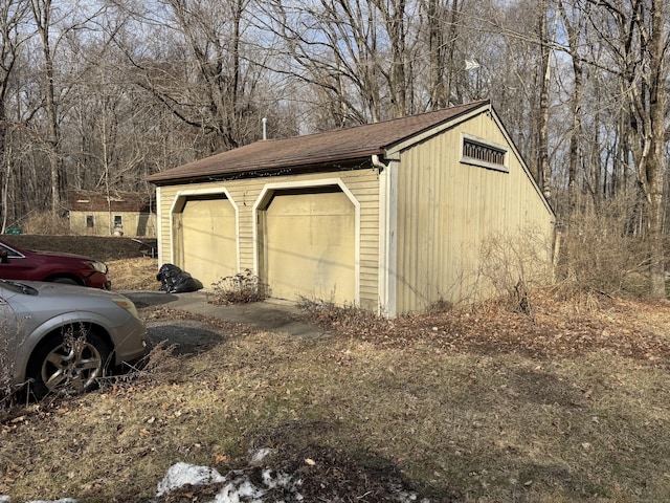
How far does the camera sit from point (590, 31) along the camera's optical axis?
1449cm

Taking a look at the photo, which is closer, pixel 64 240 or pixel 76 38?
pixel 64 240

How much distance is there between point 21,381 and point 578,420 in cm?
457

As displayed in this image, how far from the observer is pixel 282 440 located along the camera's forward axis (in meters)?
3.43

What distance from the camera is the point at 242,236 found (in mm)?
9836

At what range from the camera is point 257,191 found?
946 cm

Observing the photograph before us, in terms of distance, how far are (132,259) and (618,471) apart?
1592 centimetres

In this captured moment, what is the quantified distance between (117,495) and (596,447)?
330 cm

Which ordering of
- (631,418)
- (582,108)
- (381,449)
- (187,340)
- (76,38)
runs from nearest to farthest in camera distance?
(381,449) < (631,418) < (187,340) < (582,108) < (76,38)

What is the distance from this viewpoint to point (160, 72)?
17.9 meters

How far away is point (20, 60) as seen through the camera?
25.6m

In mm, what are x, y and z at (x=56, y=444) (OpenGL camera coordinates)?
(-2017, -1397, -3359)

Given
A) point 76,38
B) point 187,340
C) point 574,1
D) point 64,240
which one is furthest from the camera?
point 76,38

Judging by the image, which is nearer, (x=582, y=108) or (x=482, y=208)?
(x=482, y=208)

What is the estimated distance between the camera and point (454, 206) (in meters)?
8.67

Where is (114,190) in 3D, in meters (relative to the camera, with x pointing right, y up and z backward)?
(-12.46, 3.46, -26.27)

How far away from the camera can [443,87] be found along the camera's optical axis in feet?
64.1

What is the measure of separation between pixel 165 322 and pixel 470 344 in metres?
4.72

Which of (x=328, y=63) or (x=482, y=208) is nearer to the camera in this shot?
(x=482, y=208)

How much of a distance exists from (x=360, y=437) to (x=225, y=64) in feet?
61.0

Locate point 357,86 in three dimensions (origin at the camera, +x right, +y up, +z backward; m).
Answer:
(0.95, 6.95, -19.58)

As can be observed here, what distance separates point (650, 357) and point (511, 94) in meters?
21.0

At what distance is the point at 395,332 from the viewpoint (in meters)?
6.80
